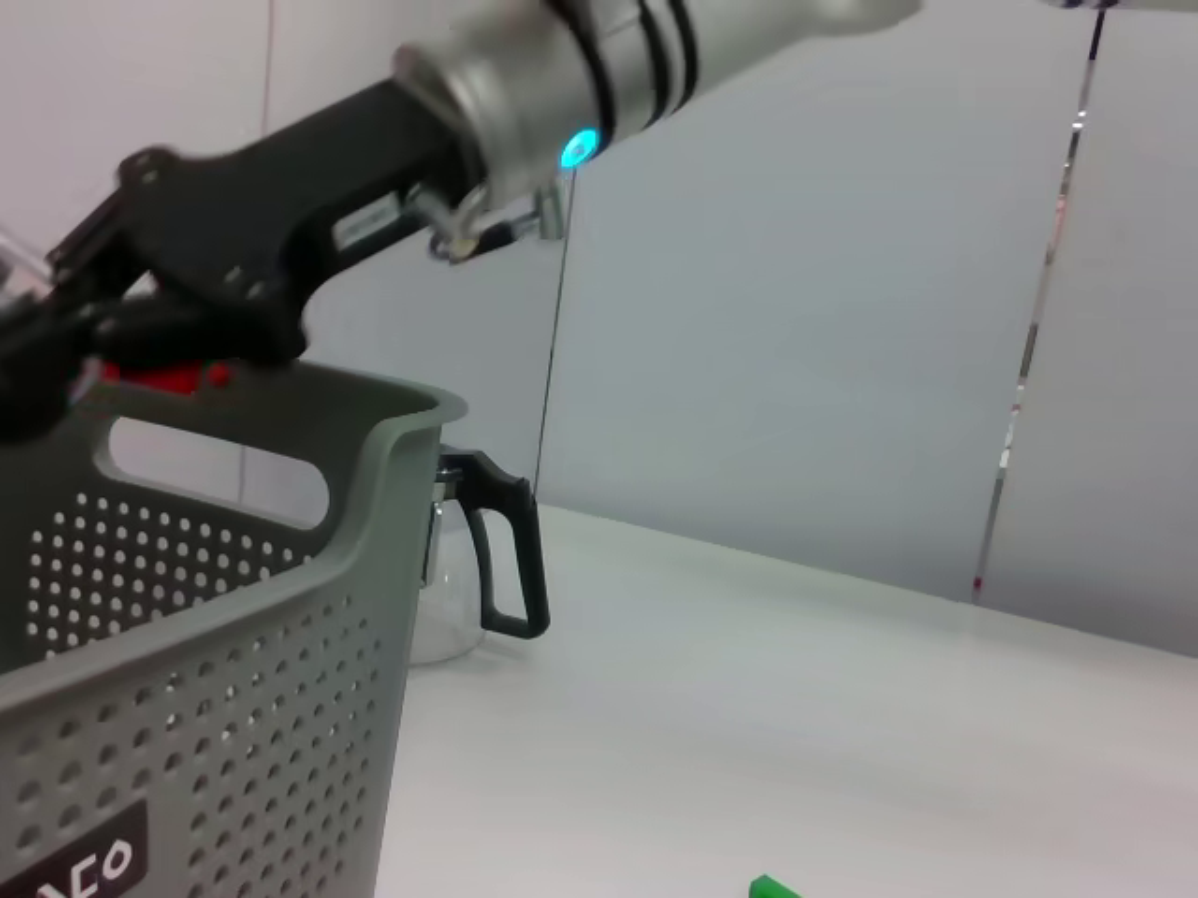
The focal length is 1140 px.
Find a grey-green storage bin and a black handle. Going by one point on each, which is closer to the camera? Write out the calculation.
Grey-green storage bin: pixel (197, 749), depth ≈ 28.3 cm
Black handle: pixel (483, 487), depth ≈ 63.3 cm
Depths: 28.3 < 63.3
Answer: grey-green storage bin
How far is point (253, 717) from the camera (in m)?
0.30
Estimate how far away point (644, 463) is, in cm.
101.9
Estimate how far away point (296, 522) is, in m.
0.44
